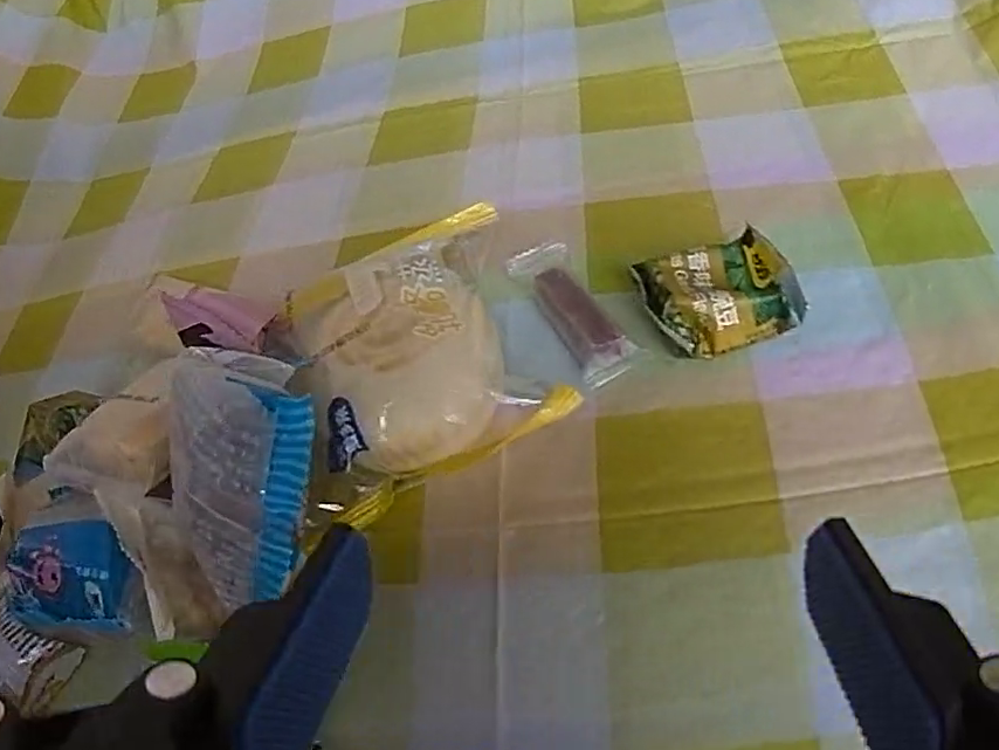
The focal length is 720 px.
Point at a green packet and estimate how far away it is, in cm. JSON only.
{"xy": [716, 294], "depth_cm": 23.9}
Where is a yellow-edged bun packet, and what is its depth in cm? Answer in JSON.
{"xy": [417, 353], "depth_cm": 21.7}
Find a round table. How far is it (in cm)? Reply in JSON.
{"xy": [827, 49], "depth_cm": 35.3}
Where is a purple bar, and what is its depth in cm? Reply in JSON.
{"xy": [574, 312], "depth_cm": 25.6}
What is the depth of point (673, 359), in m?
0.25
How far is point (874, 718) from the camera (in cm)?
7.8
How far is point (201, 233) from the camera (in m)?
0.34
